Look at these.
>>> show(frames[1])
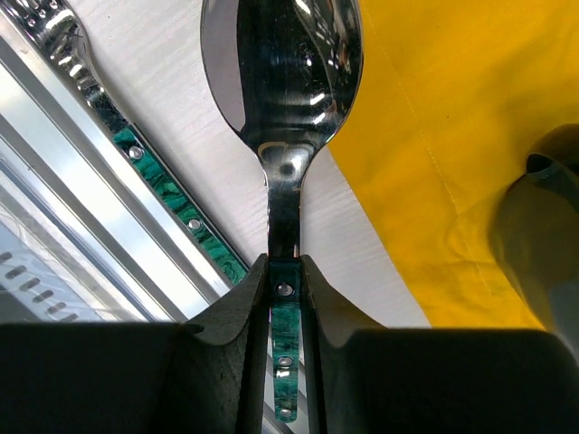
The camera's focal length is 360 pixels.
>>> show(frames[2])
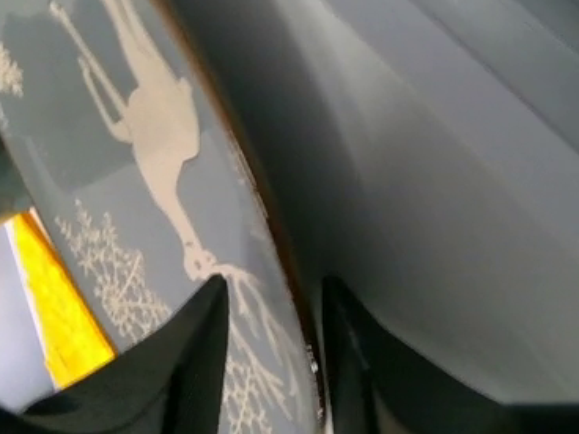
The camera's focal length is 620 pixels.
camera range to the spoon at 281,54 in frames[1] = 8.8 cm
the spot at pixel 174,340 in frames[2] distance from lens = 9.4 cm
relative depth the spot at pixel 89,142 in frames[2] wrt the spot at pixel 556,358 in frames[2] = 8.6 cm
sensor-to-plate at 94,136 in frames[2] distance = 19.4 cm
